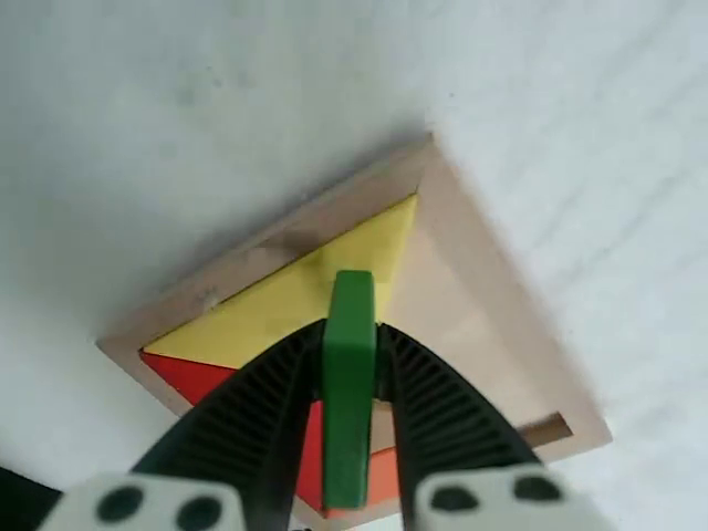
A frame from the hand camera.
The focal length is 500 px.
**Who is nearer to the camera, the surface at <621, 367> or the square wooden tray at <332, 205>?**
square wooden tray at <332, 205>

**Need to know if the yellow triangle at <288, 304> is further from the camera than the surface at <483, 399>. Yes or no?**
yes

**Does the camera see the surface at <335, 418> from a shorter distance than the surface at <451, 506>? Yes or no?**
no

